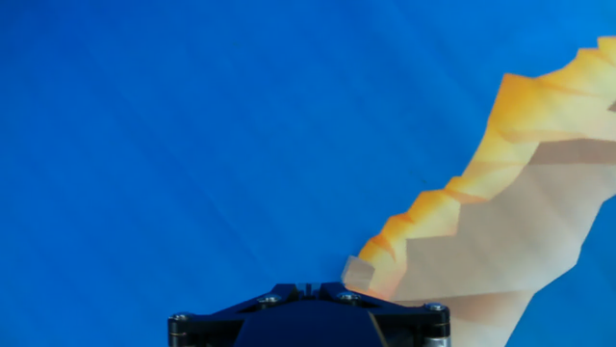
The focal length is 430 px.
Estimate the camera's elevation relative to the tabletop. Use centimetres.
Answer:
It's 35.2 cm up.
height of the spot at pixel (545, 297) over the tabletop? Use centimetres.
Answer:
Its height is 0.0 cm.
